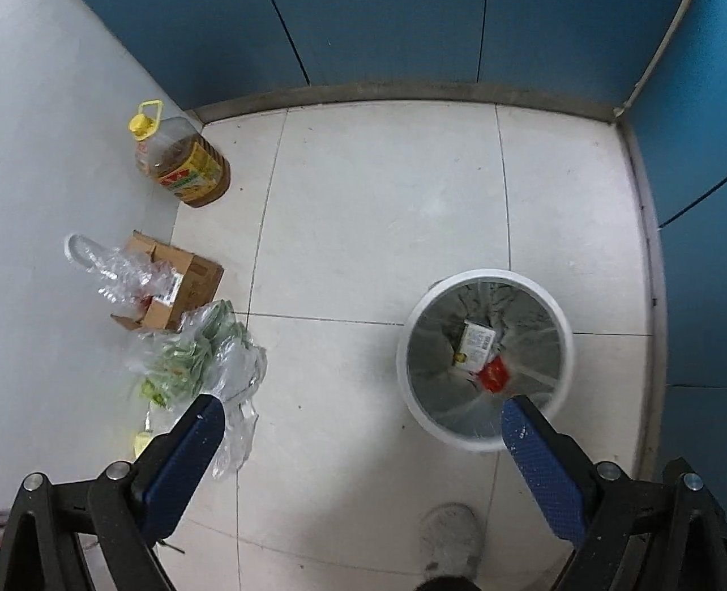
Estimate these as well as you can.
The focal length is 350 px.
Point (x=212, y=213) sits 86.3 cm from the camera.
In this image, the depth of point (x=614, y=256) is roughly 65.6 cm.
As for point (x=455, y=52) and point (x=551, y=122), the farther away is point (x=551, y=122).
